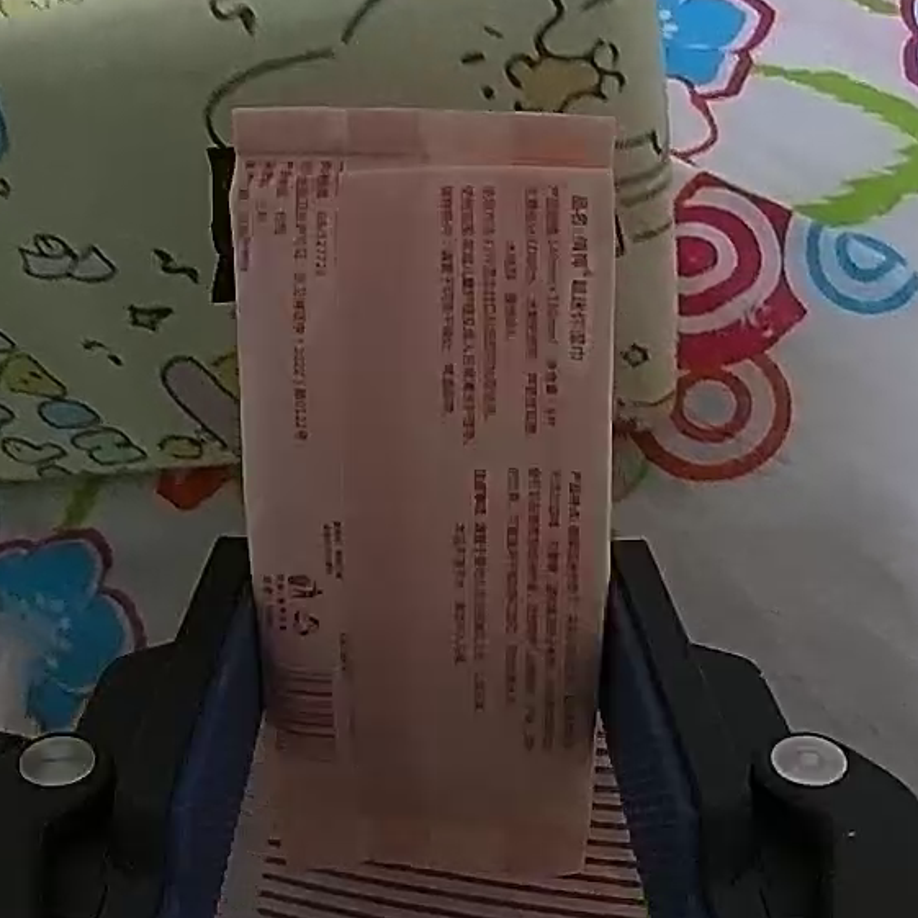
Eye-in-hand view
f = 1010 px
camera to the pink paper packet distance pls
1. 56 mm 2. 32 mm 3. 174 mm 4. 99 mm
4.
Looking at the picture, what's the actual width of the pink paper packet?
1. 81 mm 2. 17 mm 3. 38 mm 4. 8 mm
3.
